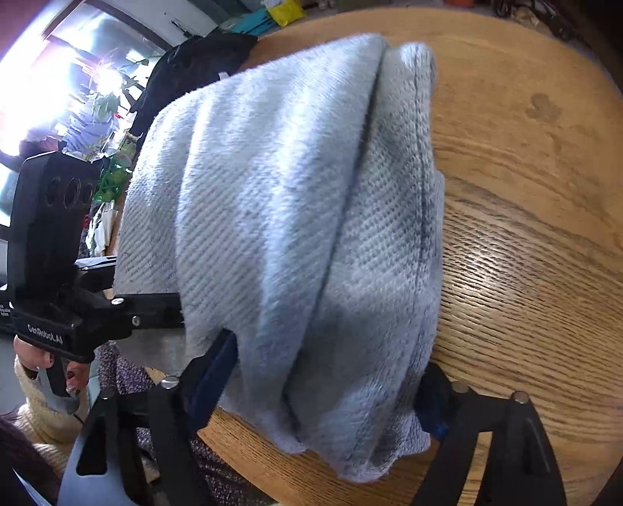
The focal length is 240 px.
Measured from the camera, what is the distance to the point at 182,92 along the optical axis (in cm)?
37.7

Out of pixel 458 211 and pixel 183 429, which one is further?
pixel 458 211

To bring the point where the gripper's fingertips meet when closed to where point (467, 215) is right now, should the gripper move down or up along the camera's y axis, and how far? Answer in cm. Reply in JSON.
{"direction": "up", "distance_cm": 7.8}

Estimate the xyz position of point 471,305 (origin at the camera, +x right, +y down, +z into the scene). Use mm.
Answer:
(112, 25, 140)

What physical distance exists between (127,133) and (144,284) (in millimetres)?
716

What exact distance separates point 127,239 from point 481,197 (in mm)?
261

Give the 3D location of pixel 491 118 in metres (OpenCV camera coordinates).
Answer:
(0.176, -0.148, 0.149)

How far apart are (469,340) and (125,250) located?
0.245 meters

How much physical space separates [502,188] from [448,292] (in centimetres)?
10.1

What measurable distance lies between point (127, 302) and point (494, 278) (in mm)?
234

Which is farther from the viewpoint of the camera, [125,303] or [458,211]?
[458,211]

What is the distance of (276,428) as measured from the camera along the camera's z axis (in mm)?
120

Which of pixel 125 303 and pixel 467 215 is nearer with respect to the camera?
pixel 125 303

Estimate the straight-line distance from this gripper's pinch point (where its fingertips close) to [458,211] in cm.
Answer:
14.1

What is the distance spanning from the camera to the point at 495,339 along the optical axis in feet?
0.415

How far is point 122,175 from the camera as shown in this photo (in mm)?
515

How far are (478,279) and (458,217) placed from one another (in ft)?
0.162

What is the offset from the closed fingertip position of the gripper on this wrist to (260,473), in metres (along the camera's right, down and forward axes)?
(-0.054, 0.174, 0.049)

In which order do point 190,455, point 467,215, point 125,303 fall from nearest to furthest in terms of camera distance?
point 190,455 < point 125,303 < point 467,215

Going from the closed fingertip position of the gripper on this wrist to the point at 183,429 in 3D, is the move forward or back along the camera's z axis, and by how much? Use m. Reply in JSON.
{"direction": "back", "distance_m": 0.083}

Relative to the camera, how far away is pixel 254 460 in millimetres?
186

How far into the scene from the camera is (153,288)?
0.413 ft

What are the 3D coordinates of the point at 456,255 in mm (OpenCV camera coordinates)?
(105, -11, 152)

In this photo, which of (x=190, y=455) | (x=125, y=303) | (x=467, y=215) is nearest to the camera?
(x=190, y=455)

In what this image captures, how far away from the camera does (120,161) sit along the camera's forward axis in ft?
1.609

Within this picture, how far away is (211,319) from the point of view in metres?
0.105

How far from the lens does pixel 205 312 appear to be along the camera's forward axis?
105 millimetres
